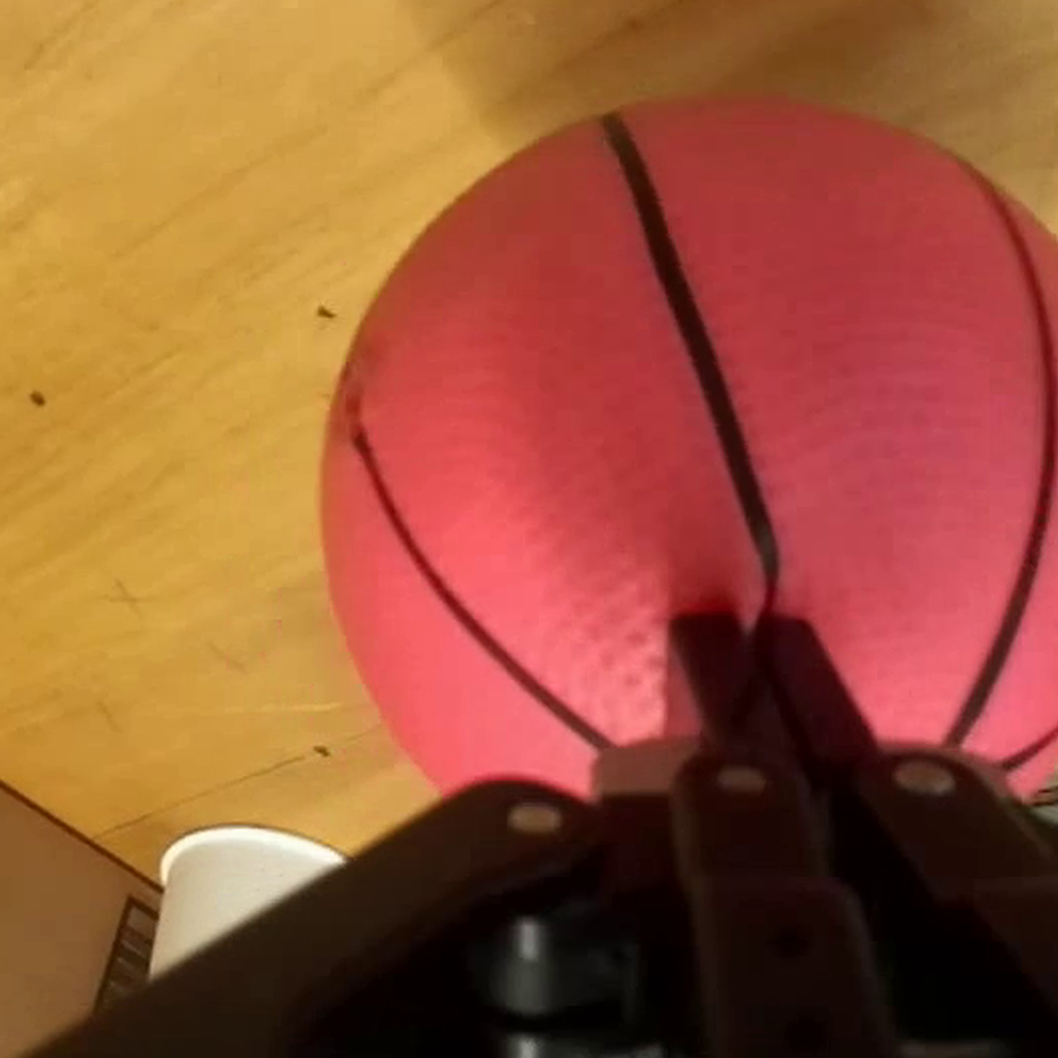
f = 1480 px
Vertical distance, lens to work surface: 286 millimetres
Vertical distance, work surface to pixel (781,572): 175 millimetres
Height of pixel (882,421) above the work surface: 159 millimetres
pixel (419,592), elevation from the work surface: 172 millimetres
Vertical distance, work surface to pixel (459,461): 161 millimetres
